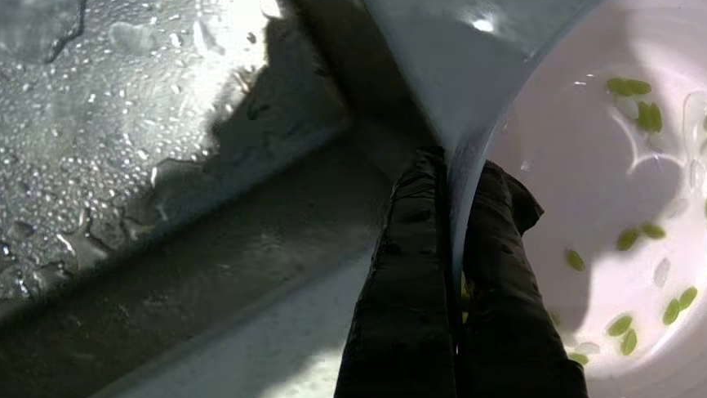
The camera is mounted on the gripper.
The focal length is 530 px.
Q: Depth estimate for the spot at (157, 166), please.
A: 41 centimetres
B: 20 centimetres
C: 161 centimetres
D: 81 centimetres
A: A
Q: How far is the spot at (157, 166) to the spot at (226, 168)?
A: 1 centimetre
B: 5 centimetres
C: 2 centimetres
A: B
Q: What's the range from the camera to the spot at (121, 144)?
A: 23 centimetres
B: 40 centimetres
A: B
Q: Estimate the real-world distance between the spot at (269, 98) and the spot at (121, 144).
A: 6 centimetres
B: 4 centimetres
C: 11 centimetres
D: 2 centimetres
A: C
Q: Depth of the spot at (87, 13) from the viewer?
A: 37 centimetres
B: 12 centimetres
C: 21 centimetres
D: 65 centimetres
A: A
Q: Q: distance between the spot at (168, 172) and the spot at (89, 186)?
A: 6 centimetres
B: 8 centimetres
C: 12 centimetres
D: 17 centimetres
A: A
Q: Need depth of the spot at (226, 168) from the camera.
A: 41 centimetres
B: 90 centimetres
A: A
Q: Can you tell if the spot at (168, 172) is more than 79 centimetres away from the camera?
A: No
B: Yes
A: A
